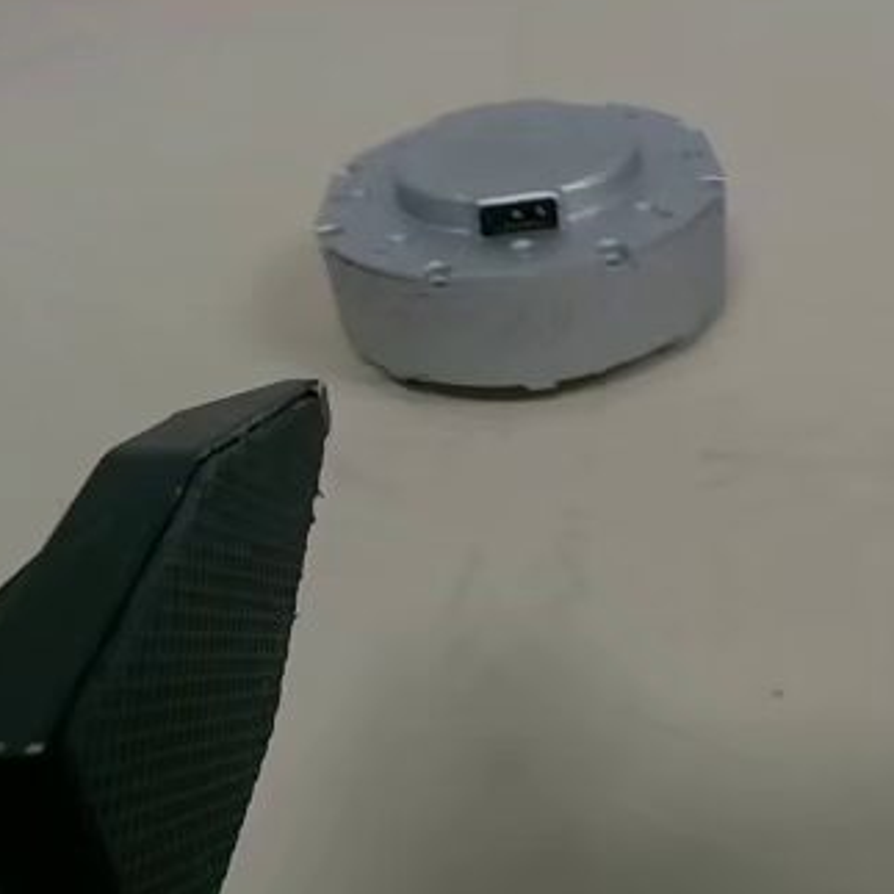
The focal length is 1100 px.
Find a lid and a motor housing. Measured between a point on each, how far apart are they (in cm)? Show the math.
Lid: pixel (524, 189), depth ≈ 21.1 cm
Motor housing: pixel (524, 305), depth ≈ 20.6 cm
Offset in the image plane ≈ 2.3 cm
Depth offset = 21.1 - 20.6 = 0.5 cm
Total distance = √(offset in the image plane² + depth offset²) = √(2.3² + 0.5²) = 2.4 cm
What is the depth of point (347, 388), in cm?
22.7
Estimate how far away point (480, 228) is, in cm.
21.1
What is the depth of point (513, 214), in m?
0.21
